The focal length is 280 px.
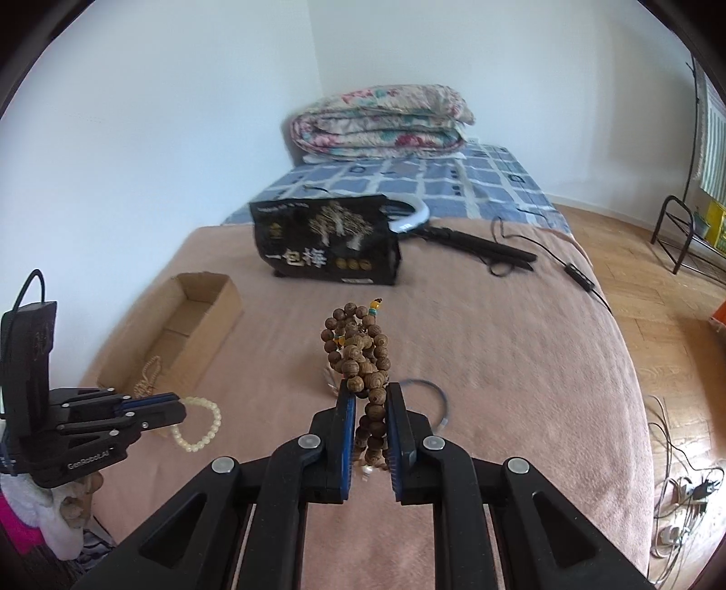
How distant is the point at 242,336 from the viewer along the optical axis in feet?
1.285

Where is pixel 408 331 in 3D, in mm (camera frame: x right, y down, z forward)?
(57, 22, 362)

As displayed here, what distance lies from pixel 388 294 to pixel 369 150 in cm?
88.7

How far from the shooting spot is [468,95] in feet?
3.497

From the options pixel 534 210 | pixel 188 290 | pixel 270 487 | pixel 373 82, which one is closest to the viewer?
pixel 270 487

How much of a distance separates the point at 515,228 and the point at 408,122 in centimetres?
70.9

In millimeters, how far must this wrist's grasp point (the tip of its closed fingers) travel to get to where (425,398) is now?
183

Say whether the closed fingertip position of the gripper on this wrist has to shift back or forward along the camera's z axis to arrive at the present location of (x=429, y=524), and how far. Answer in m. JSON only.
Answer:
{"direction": "forward", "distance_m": 0.068}

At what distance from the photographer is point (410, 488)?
0.204 feet

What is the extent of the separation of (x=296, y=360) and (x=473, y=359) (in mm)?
222

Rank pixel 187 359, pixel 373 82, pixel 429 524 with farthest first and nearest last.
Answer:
pixel 373 82 → pixel 187 359 → pixel 429 524

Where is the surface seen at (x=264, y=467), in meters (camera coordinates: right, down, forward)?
(-0.029, 0.044, 0.068)

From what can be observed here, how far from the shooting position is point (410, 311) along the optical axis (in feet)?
1.276

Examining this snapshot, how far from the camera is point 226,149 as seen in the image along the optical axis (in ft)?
2.376

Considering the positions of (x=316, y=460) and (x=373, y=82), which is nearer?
(x=316, y=460)

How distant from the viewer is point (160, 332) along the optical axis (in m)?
0.414

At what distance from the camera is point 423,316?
0.378 m

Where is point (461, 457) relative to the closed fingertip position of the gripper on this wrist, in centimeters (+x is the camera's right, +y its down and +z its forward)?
(2.6, 0.3, -6.2)

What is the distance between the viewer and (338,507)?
220 millimetres

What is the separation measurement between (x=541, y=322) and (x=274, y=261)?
43.8 centimetres

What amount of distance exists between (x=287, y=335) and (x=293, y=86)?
1.264 meters

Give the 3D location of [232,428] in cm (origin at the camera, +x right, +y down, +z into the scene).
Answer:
(-15.8, 13.5, 28.8)

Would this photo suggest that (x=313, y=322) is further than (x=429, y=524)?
Yes

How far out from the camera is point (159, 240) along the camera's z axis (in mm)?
569

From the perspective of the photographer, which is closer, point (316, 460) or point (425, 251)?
point (316, 460)

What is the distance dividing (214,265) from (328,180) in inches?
20.88

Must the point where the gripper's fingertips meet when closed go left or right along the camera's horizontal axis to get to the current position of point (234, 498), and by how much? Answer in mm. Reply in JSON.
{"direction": "left", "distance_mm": 34}
